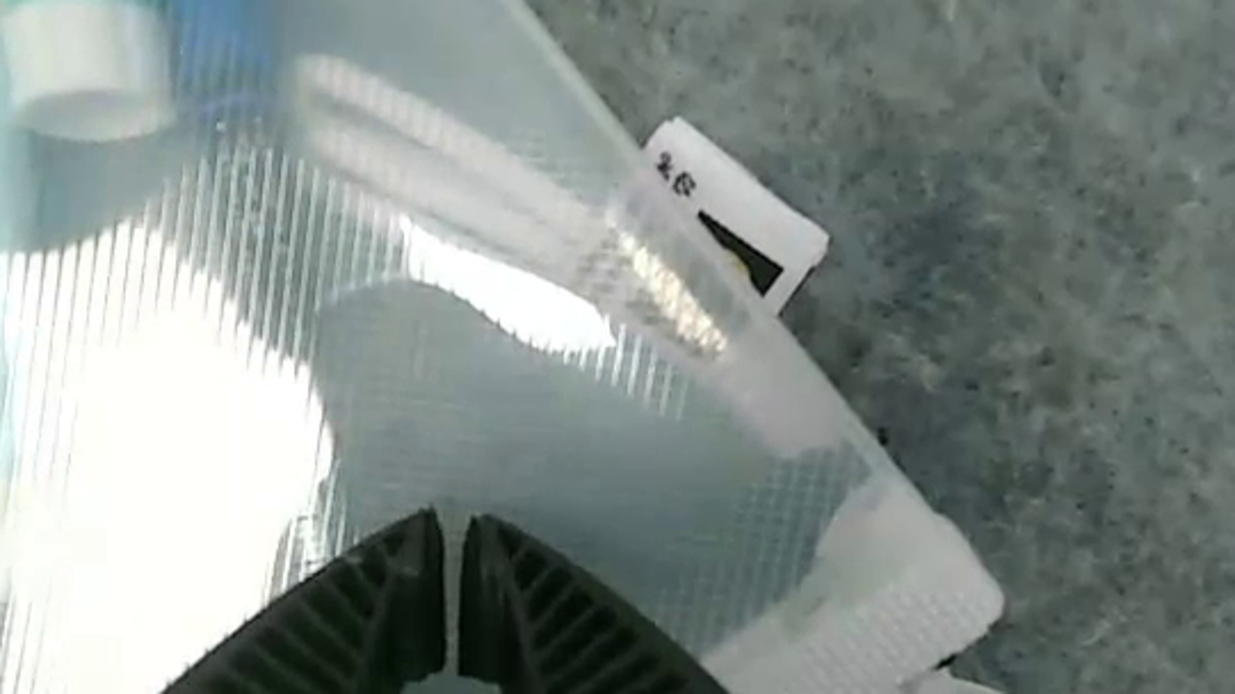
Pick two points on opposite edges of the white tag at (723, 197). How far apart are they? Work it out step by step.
Physical size ≈ 3.3 cm
Edge pixels: (655, 129), (804, 278)
Apparent size = √((804 - 655)² + (278 - 129)²) = 211 px
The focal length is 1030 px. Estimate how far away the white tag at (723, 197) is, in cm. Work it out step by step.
Depth = focal length × physical size / apparent size = 1030 × 3.3 / 211 = 16.1 cm
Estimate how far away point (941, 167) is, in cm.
16.7
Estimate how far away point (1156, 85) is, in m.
0.17
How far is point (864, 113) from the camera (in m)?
0.17
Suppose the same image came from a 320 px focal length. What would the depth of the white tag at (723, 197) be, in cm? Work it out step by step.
Depth = focal length × physical size / apparent size = 320 × 3.3 / 211 = 5.0 cm
